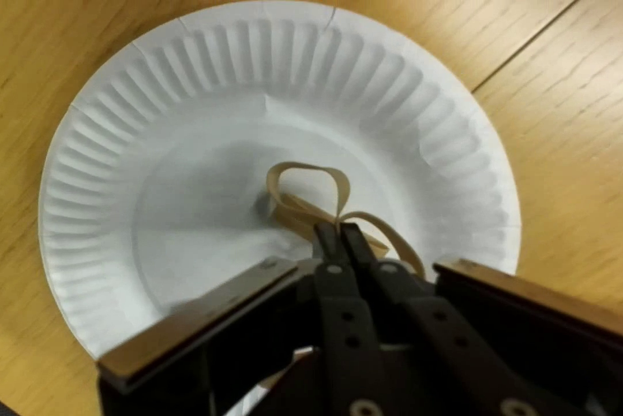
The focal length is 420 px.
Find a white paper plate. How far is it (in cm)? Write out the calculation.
Position in the image: (258, 84)
Edge pixels: (39, 205), (484, 115)
Size in the image = √((484 - 39)² + (205 - 115)²) = 454 px
Physical size ≈ 20.4 cm
Depth = focal length × physical size / size in the image = 420 × 20.4 / 454 = 18.9 cm
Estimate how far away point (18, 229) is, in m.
0.227
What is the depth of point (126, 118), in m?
0.192
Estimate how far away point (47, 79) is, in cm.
19.8
